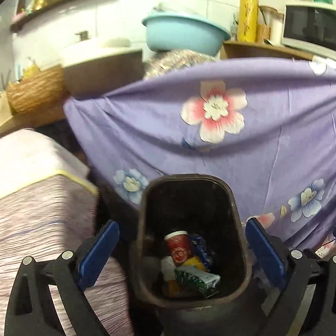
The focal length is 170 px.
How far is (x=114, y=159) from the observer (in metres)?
0.528

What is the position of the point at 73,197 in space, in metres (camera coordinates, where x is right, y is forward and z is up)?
(-0.129, 0.197, -0.038)

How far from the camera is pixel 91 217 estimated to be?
229 millimetres

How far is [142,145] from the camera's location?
0.487 m

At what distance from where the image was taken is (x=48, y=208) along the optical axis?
0.158m

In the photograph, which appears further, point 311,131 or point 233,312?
point 233,312

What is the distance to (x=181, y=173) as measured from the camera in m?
0.519

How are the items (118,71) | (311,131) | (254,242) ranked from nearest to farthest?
1. (254,242)
2. (311,131)
3. (118,71)

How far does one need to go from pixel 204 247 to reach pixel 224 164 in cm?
28.5

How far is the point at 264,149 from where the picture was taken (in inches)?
14.87

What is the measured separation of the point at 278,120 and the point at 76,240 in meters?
0.420

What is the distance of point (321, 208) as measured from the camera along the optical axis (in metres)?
0.257

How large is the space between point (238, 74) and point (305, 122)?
0.636 ft

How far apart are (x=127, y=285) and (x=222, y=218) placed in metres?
0.299

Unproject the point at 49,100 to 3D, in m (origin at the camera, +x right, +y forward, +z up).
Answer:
(-0.437, 0.450, 0.246)

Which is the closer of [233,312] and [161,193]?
[161,193]

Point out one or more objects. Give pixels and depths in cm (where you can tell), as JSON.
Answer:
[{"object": "dark brown plastic bin", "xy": [235, 218], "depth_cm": 32.0}, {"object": "green carton", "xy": [198, 280]}, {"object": "woven straw basket", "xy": [36, 90]}, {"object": "purple flowered cloth", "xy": [289, 144], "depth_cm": 33.1}]

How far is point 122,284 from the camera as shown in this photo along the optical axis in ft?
0.533
